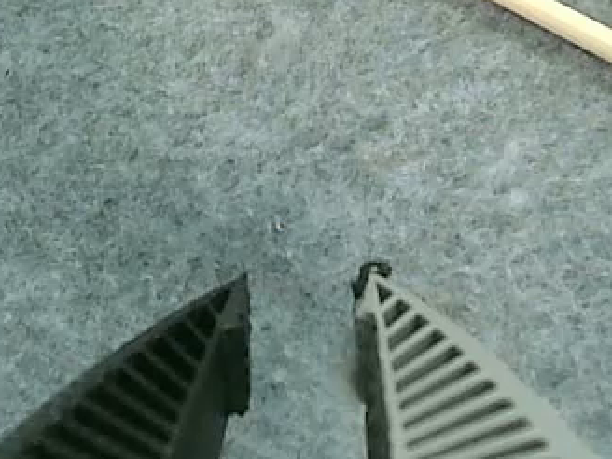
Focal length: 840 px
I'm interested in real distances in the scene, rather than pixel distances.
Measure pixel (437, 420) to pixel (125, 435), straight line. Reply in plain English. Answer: ~3.6 cm
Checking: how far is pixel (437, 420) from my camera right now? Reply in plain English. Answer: I'd estimate 9.9 cm.
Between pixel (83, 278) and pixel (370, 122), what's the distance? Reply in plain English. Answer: approx 6.8 cm
